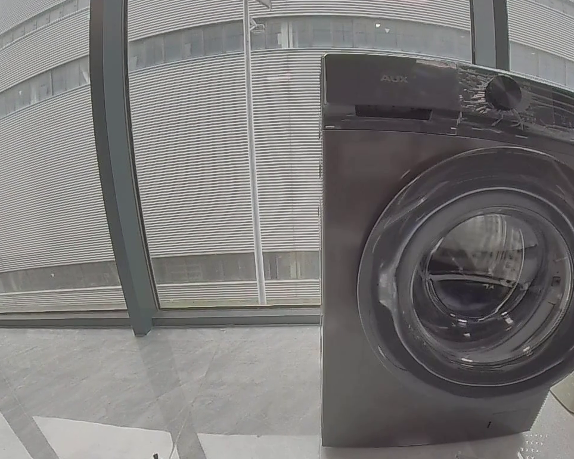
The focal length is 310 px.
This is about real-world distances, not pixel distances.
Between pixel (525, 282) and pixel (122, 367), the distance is 51in.
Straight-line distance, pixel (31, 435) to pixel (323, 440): 36in.
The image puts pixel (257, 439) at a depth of 27in.
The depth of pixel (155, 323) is 52in.
